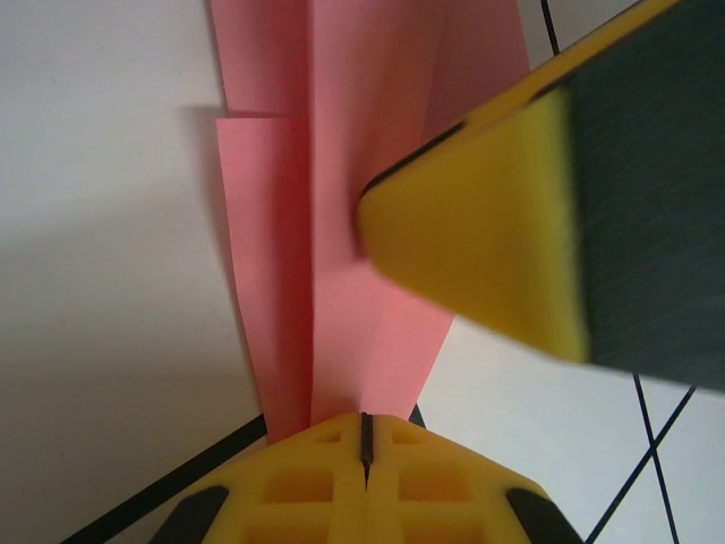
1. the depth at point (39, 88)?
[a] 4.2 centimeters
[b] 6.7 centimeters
b
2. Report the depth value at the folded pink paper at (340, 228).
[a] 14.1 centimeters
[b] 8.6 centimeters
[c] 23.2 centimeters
b
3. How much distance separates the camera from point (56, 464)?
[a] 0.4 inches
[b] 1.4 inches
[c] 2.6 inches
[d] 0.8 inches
c
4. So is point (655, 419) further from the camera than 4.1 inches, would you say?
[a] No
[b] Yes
b
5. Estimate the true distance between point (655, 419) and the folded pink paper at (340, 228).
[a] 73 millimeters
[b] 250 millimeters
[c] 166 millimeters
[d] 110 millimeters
c
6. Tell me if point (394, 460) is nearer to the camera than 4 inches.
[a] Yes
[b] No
a
